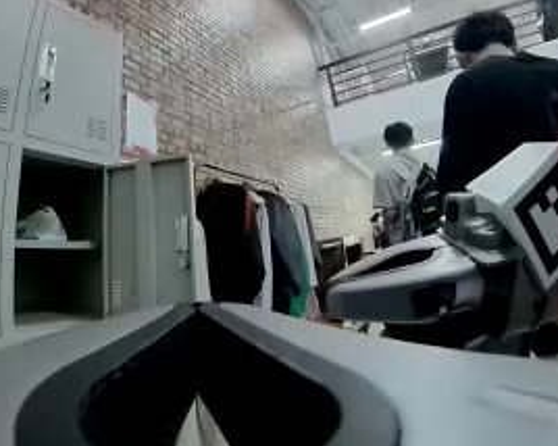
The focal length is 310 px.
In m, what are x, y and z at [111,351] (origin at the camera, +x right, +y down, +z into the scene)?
(-0.042, 0.036, 0.075)

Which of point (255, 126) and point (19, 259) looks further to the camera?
point (255, 126)

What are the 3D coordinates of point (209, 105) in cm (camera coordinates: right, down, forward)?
(-45.6, -80.2, 200.7)

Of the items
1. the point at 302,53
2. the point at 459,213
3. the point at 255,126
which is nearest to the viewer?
the point at 459,213

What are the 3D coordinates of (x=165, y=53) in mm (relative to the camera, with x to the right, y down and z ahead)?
(-651, -1021, 1617)

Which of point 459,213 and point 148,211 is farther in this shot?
point 148,211

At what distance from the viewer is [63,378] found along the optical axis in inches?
2.33

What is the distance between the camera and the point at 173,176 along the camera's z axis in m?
0.750

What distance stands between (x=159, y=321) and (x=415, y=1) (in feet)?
24.068

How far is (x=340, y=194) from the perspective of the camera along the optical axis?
5064 mm

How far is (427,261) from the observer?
0.737 ft

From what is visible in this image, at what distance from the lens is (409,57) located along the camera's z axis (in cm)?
472.0

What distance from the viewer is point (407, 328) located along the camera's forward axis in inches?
10.16

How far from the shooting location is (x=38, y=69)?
22.10 inches

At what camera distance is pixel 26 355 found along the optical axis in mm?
64

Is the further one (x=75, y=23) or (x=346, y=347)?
(x=75, y=23)

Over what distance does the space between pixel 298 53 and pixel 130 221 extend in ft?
14.735

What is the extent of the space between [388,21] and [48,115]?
662.0cm

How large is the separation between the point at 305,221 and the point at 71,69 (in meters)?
1.583

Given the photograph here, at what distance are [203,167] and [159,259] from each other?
1.217m

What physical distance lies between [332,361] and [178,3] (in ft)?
7.893

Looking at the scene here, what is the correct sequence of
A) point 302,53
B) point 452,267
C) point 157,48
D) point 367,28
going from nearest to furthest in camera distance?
point 452,267 → point 157,48 → point 302,53 → point 367,28

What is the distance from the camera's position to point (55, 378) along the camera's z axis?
0.192ft
